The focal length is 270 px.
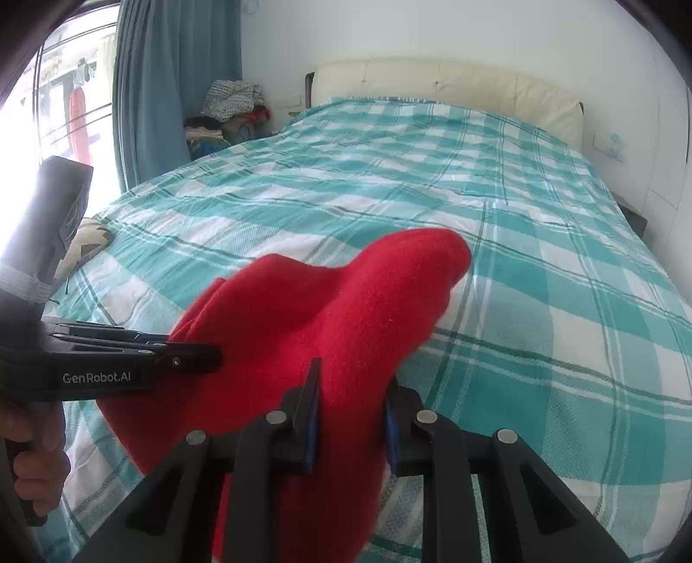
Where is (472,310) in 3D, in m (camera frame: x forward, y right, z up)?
(0.223, 0.111, -0.012)

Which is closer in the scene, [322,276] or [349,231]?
[322,276]

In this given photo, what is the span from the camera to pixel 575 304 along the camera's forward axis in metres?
0.22

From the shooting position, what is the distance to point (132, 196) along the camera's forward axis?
671 mm

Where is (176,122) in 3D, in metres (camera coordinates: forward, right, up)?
(1.230, -1.173, 1.181)

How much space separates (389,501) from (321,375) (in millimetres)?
95

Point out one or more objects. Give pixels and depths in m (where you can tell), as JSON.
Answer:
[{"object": "blue curtain", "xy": [173, 78]}, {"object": "cream headboard", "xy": [446, 87], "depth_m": 0.971}, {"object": "red garment", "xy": [329, 312]}]

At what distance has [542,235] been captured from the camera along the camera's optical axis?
1.118 feet

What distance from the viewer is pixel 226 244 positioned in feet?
1.08

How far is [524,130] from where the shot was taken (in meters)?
0.84

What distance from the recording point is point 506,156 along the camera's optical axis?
0.78 metres

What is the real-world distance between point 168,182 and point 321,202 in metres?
0.71

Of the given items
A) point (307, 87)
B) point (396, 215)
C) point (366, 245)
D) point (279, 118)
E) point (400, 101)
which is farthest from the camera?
point (279, 118)

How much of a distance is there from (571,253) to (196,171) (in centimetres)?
109.0

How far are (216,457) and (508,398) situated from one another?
0.19 meters

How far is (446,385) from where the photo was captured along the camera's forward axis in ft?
0.58

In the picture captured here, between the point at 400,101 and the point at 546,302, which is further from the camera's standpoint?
the point at 400,101

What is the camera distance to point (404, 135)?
0.95m
